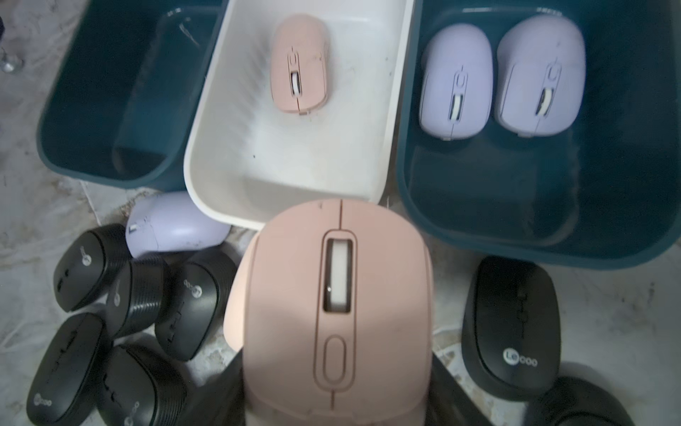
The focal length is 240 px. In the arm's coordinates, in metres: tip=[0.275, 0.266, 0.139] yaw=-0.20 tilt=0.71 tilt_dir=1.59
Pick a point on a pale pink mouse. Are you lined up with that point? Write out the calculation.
Pale pink mouse: at (337, 295)
Spot straight below the gripper: (336, 348)
Error right in the image ≈ 0.007 m
Error up in the image ≈ 0.022 m
Image right, in the arm's axes = (cos(yaw), sin(yaw)) = (cos(-0.20), sin(-0.20)) = (0.980, -0.199)
Image up, in the arm's axes = (-sin(yaw), cos(yaw)) = (0.199, 0.980)
Move = error right × image right + error up × image up = 0.007 × (0.980, -0.199) + 0.022 × (0.199, 0.980) = (0.011, 0.020) m
Target = tip + move = (0.275, 0.266) + (0.011, 0.020) = (0.286, 0.286) m
Distance to move = √(0.011² + 0.020²) = 0.023 m
Lined up (within 0.02 m)? 0.023 ≥ 0.02, so no
